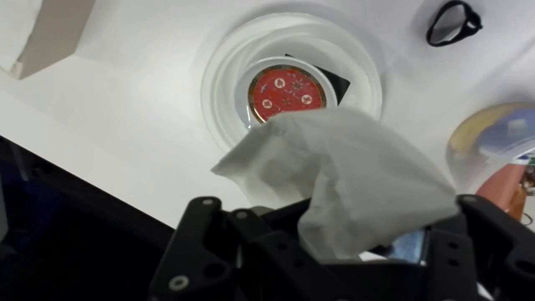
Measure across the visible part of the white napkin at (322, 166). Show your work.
Actual span ~ 7.6 cm
Edges: (267, 120), (402, 234)
Apparent span = sqrt((402 - 267)**2 + (234 - 120)**2) = 177 px
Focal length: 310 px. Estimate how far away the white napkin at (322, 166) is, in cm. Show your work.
Depth = focal length * actual span / apparent span = 310 * 7.6 / 177 = 13.3 cm
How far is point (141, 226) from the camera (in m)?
1.539
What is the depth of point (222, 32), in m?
0.243
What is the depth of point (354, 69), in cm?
23.9
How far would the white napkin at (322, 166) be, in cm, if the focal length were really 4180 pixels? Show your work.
Depth = focal length * actual span / apparent span = 4180 * 7.6 / 177 = 179.5 cm
